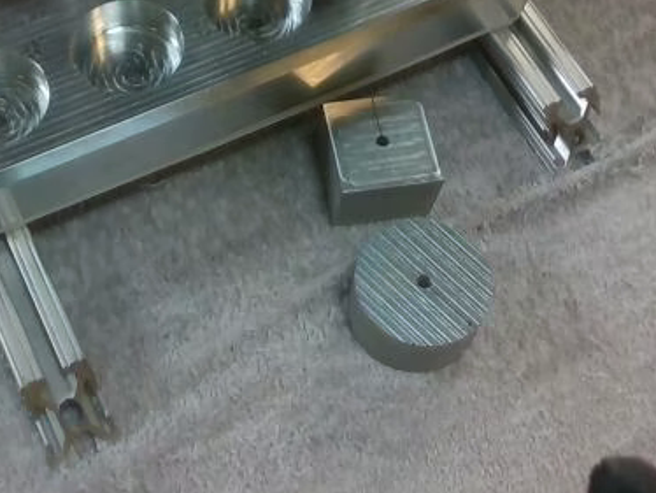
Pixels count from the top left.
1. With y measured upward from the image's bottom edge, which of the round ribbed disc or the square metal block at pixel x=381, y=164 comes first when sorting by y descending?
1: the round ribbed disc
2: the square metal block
2
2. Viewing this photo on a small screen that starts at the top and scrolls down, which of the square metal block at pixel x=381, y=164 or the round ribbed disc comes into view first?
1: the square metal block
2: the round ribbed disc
1
